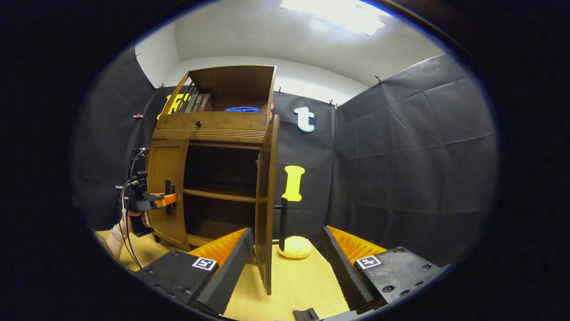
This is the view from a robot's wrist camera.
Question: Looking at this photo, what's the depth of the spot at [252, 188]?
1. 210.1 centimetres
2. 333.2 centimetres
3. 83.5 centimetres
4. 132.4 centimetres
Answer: 3.

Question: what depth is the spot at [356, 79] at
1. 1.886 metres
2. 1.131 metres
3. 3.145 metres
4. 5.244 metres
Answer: 1.

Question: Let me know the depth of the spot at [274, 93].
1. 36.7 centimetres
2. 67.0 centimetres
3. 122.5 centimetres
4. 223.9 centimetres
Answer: 3.

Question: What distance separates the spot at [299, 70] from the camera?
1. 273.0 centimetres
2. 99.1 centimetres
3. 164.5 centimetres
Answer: 3.

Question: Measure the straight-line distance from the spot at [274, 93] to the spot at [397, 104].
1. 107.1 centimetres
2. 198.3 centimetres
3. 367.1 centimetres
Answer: 1.

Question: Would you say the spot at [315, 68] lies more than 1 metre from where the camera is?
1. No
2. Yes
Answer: 2.

